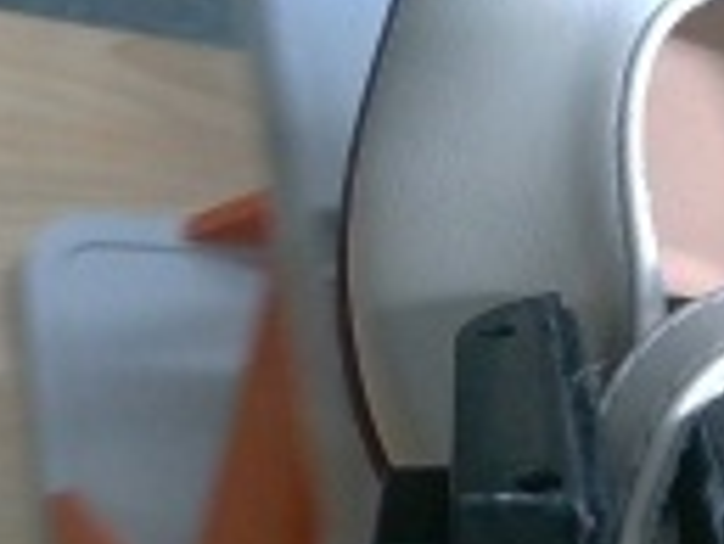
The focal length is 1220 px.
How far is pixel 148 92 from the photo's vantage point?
407 millimetres

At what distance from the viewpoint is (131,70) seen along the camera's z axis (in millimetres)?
408

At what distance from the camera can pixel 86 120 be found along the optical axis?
1.285ft

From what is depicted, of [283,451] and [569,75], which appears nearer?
[569,75]

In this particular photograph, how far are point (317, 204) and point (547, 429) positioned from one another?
112mm

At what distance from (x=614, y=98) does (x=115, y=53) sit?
0.306 meters

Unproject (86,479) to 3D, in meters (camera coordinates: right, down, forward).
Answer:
(-0.073, 0.056, 0.332)

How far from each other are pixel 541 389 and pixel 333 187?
0.355ft

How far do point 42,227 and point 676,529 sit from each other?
30.5 cm

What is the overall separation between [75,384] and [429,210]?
0.230 metres

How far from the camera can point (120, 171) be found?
38.9 cm

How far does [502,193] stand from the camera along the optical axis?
0.129 meters

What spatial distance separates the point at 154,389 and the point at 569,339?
258mm

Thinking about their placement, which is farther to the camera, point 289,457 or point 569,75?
point 289,457

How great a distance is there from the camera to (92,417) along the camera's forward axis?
1.119 ft

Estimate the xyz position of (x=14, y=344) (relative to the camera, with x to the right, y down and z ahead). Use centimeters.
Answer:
(-9.5, 2.1, 34.8)

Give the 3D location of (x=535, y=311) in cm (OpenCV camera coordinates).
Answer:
(1.6, 0.4, 11.0)

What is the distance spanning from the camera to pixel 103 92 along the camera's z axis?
1.311ft

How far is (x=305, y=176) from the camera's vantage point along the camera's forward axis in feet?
0.646

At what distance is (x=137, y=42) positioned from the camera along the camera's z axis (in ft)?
1.359
